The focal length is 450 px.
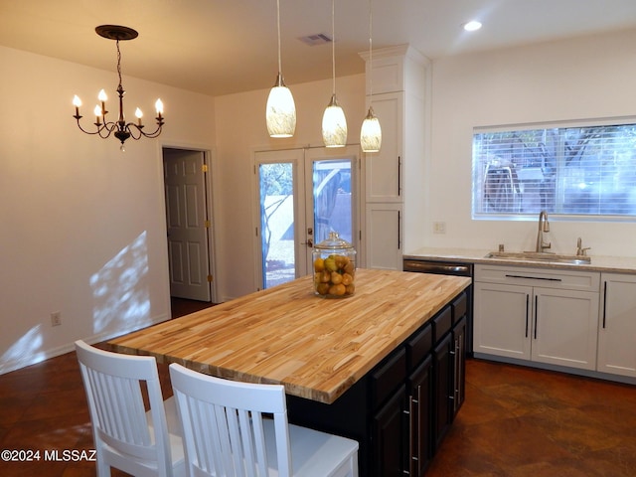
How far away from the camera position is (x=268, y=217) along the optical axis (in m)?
5.55

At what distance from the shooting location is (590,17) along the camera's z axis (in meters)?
3.31

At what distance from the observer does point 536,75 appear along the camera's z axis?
13.1ft

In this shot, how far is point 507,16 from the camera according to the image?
328cm

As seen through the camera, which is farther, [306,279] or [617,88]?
[617,88]

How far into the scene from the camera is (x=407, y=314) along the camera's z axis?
6.75ft

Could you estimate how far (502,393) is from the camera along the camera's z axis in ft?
10.7

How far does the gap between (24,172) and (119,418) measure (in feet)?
10.4

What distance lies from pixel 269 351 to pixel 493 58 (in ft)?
12.1

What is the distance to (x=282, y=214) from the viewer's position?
5.44m

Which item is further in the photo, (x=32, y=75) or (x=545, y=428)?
(x=32, y=75)

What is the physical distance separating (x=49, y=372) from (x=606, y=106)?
512cm

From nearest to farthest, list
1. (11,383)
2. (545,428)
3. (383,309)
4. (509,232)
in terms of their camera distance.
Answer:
(383,309)
(545,428)
(11,383)
(509,232)

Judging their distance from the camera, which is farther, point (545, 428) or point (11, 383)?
point (11, 383)

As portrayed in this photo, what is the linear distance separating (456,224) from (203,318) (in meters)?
3.08

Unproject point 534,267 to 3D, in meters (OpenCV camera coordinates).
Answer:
(1.70, 0.23, 3.57)

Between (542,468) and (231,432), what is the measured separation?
1.92m

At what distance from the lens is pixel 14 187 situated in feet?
12.5

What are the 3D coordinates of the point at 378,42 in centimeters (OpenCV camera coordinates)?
(50, -163, 377)

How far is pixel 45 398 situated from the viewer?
10.8 ft

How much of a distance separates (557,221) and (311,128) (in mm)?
2681

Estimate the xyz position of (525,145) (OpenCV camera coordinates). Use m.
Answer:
(1.90, -0.85, 4.16)

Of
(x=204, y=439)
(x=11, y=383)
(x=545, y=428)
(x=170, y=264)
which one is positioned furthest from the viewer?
(x=170, y=264)
